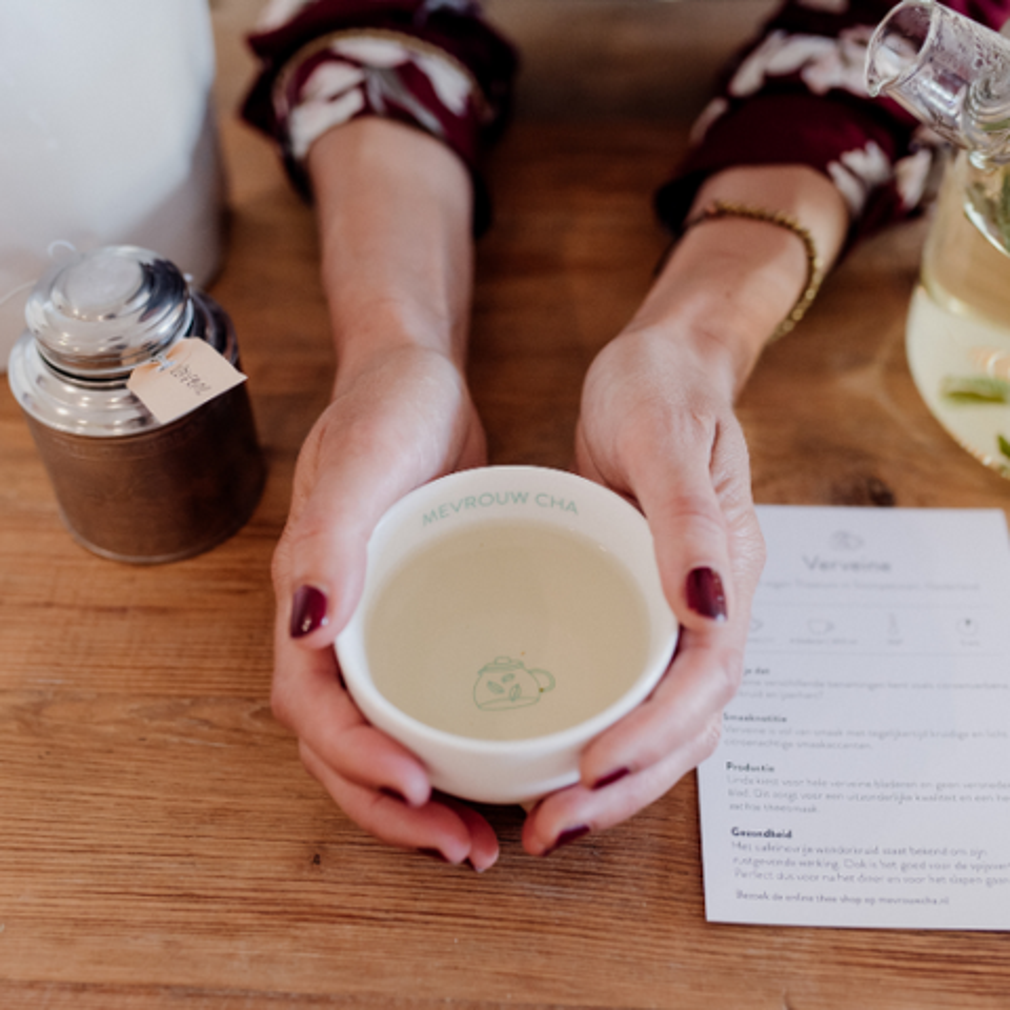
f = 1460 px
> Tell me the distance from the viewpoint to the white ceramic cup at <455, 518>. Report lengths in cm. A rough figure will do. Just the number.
46
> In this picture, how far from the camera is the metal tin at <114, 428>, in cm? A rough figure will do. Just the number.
47
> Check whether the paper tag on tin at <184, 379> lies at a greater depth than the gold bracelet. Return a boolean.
False
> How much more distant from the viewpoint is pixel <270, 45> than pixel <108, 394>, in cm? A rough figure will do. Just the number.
16
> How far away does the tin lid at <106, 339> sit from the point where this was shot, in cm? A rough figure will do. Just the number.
46
